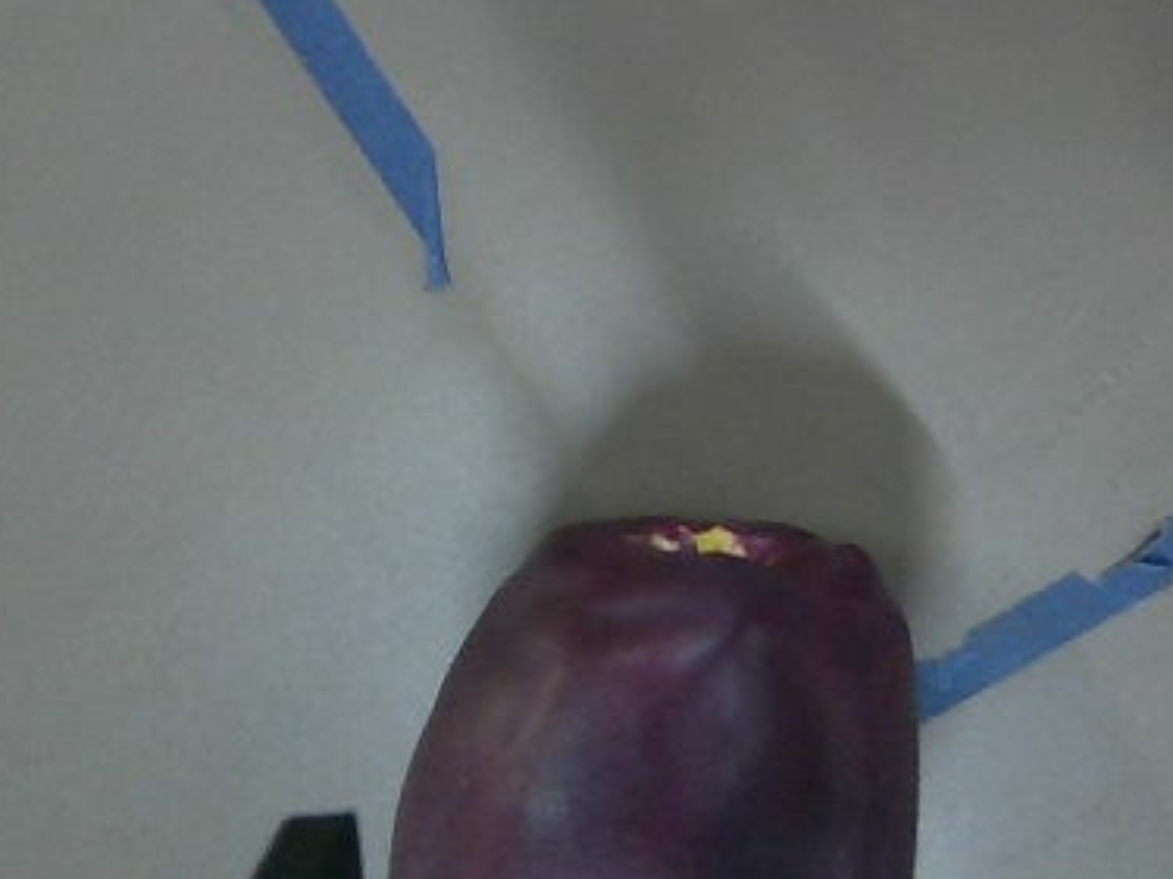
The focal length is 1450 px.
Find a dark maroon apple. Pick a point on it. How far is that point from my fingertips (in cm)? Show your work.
Where the fingertips would meet: pixel (798, 849), depth ≈ 16.0 cm
Dark maroon apple: pixel (658, 814), depth ≈ 19.0 cm
Ahead = object depth - fingertip depth = 19.0 - 16.0 = 3.0 cm
Right of the fingertips ≈ -1.6 cm
Down from the fingertips ≈ 0.7 cm
Total distance = √(ahead² + right² + down²) = √(3.0² + (-1.6)² + 0.7²) = 3.5 cm
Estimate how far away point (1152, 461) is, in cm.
22.7
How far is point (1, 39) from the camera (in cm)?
23.1
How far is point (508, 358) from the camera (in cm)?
23.4
